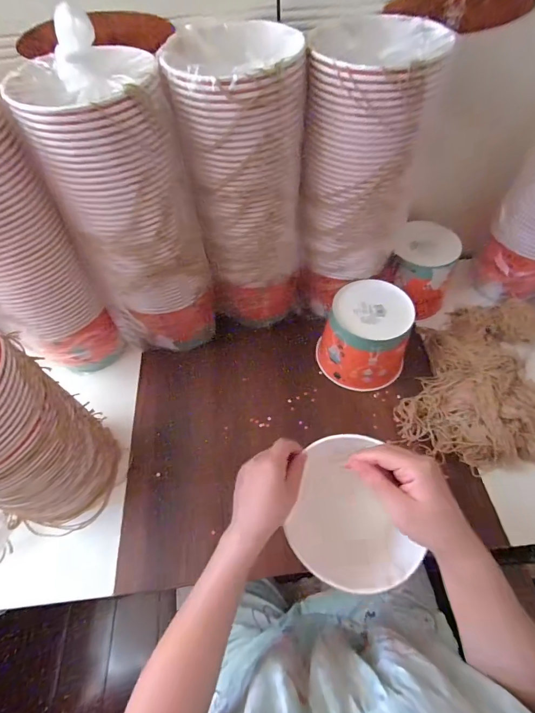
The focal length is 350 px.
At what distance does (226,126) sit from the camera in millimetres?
399

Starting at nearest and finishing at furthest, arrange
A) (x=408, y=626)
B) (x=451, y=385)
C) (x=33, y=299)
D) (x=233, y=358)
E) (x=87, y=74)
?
(x=87, y=74) → (x=408, y=626) → (x=33, y=299) → (x=451, y=385) → (x=233, y=358)

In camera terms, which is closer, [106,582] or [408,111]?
[408,111]

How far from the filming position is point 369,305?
58.9 centimetres

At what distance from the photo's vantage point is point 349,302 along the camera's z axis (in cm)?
59.3

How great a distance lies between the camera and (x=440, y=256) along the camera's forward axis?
654mm

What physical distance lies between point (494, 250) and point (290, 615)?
74.3 centimetres

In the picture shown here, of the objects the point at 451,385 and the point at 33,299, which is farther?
the point at 451,385

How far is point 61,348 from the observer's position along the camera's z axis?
0.60 meters

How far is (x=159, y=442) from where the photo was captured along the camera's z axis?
59.5cm

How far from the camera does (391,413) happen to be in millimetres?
611

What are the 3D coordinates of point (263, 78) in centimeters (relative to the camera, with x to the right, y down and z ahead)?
(-0.4, -28.6, 36.0)

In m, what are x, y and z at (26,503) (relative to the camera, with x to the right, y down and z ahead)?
(-0.341, 0.207, 0.495)

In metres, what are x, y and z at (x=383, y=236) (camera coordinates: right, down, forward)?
(0.184, -0.189, 0.554)

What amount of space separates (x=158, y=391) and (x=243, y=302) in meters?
0.24

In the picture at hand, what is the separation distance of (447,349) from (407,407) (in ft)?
0.42

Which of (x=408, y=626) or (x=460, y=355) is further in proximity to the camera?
(x=460, y=355)

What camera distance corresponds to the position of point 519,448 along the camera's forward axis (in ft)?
1.79

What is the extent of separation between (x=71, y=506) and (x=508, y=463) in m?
0.67

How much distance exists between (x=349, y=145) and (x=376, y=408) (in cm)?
40.7

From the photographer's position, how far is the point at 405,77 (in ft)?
1.19

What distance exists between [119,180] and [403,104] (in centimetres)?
33.1

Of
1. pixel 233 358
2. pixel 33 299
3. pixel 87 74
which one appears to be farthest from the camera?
pixel 233 358
